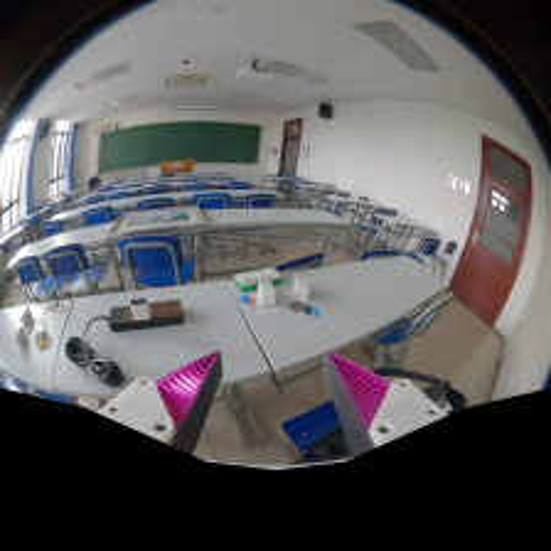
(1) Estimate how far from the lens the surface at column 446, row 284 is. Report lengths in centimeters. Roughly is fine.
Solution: 101
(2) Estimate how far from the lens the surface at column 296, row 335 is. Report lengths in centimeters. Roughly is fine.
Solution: 56
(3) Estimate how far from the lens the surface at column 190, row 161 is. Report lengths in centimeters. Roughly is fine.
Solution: 484
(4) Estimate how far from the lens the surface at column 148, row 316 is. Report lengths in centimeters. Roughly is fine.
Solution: 48
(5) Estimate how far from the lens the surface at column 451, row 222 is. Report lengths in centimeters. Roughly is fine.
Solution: 244
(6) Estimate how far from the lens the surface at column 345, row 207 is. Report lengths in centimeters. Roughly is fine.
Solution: 369
